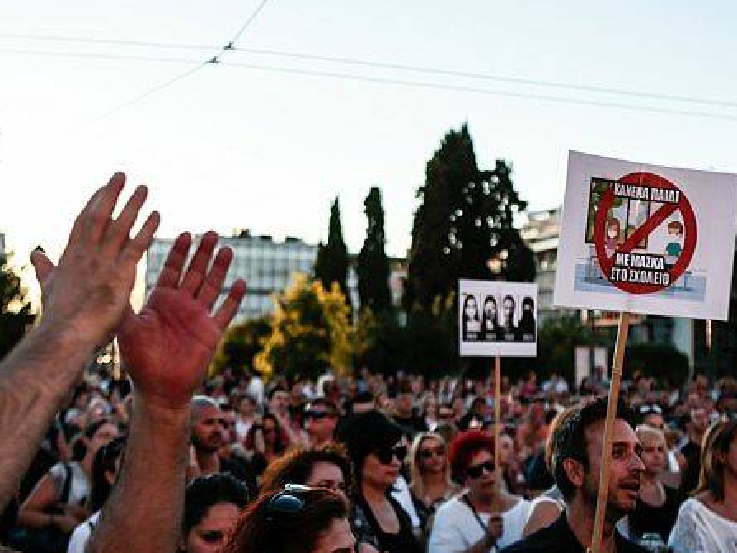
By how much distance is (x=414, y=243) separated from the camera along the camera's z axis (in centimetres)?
6635

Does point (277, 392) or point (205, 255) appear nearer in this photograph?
point (205, 255)

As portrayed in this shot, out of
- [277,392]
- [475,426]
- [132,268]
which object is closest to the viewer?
[132,268]

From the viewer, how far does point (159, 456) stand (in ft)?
7.69

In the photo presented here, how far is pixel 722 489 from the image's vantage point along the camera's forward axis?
232 inches

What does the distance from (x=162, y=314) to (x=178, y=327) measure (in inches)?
1.8

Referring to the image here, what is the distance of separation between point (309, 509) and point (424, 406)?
630 inches

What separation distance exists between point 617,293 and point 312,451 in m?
1.55

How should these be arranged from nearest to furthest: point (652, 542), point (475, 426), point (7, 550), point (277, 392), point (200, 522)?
point (7, 550)
point (200, 522)
point (652, 542)
point (475, 426)
point (277, 392)

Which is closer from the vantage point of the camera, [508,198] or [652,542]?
[652,542]

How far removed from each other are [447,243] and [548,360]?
13.6 metres

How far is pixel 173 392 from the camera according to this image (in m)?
2.29

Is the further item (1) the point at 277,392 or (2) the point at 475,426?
(1) the point at 277,392

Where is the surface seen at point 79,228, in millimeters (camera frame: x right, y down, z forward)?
(-493, -82, 1901)

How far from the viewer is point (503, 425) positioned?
46.3 ft

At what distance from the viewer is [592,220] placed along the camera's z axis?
452cm

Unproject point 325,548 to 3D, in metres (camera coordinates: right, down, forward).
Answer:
(-0.13, 0.85, 3.49)

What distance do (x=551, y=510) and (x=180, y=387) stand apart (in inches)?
157

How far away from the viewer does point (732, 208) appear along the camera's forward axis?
474 centimetres

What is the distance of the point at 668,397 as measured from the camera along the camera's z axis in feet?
88.7

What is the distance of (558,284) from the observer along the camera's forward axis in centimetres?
454

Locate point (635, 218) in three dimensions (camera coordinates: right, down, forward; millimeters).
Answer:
(1106, -239, 4604)

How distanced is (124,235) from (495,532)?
501 cm
